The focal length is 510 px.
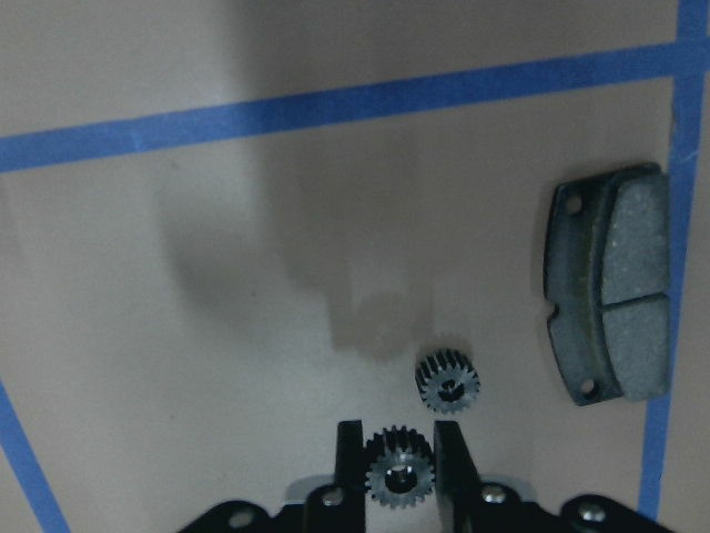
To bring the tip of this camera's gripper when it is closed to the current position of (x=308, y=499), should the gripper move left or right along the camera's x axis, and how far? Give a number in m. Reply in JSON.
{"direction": "left", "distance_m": 0.023}

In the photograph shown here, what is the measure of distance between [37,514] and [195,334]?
0.331 feet

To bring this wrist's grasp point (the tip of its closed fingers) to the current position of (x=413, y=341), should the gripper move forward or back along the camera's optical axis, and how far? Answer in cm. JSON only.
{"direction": "forward", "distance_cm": 2.6}

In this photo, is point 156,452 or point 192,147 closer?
point 192,147

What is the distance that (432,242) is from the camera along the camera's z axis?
174 mm

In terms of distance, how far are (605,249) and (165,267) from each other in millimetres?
144

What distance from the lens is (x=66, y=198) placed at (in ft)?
0.514

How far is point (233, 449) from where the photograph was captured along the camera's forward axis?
7.69 inches

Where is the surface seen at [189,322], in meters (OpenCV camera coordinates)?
(-0.058, 0.018, 0.175)

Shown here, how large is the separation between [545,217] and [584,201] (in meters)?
0.013

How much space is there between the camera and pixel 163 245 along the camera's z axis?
0.165 metres

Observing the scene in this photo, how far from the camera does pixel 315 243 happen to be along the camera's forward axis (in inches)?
6.69

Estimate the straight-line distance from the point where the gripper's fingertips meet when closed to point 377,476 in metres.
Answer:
0.031

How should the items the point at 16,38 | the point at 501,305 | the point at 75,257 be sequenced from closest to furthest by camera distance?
1. the point at 16,38
2. the point at 75,257
3. the point at 501,305

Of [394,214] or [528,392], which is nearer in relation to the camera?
[394,214]

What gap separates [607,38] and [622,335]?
9.9 centimetres

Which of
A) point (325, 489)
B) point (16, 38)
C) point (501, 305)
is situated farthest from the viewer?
point (501, 305)

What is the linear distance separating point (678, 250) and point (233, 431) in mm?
175

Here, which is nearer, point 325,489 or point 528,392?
point 325,489

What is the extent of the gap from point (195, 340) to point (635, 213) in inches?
6.00

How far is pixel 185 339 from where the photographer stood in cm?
17.8

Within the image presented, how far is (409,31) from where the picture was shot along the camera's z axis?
0.150 metres

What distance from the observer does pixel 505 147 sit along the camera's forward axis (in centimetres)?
16.5

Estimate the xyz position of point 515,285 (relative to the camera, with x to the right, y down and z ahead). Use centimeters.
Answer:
(5.6, 0.6, 18.3)

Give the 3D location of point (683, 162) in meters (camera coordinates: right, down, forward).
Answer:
(0.110, -0.036, 0.173)

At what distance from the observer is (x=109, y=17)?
0.141 meters

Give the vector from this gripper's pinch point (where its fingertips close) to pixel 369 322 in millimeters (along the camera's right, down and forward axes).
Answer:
(-8, -38, 22)
